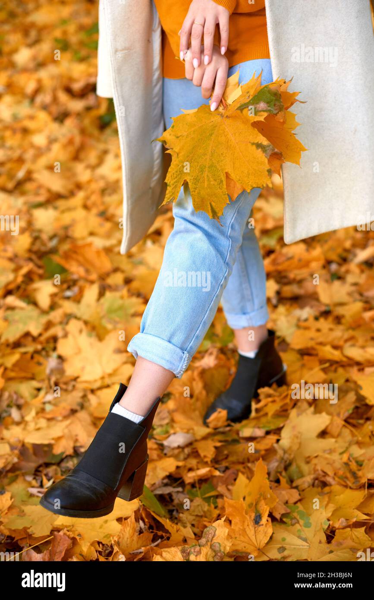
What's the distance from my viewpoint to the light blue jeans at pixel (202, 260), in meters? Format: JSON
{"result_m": 1.464}

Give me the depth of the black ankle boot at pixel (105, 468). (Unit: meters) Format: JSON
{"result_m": 1.428}

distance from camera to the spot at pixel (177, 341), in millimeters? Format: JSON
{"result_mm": 1434}

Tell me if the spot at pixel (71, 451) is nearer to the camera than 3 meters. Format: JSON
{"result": true}

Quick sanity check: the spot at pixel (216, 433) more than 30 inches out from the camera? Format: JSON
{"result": true}

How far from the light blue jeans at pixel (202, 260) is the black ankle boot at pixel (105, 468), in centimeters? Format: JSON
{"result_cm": 39.4}

